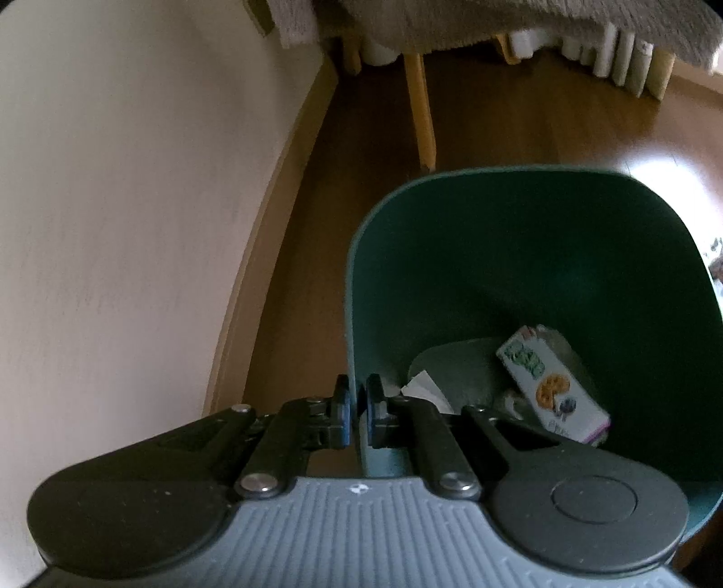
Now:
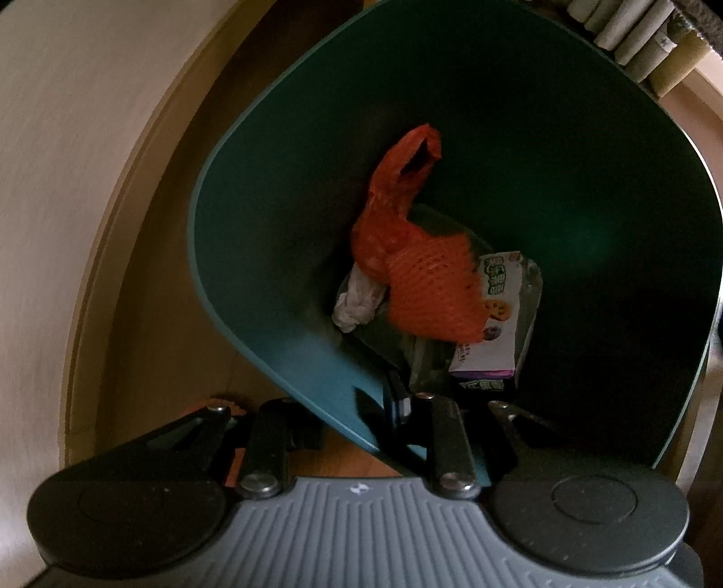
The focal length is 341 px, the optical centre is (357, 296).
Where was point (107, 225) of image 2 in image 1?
[230, 344]
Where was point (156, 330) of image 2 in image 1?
hidden
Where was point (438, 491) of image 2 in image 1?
on the gripper
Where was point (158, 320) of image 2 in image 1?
hidden
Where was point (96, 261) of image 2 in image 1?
[224, 374]
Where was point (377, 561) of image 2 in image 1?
on the gripper
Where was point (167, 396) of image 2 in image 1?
hidden
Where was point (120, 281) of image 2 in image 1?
[246, 390]
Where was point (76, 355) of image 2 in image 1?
hidden
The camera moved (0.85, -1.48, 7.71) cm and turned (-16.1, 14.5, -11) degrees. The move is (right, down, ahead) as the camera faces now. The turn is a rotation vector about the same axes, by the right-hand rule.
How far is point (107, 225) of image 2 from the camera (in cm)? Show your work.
Same point in image 1: (230, 344)
Lens distortion: too large to triangulate
Estimated depth ≈ 31.4 cm
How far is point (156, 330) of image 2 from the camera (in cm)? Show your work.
Same point in image 1: hidden, so can't triangulate
Estimated depth ≈ 36.3 cm
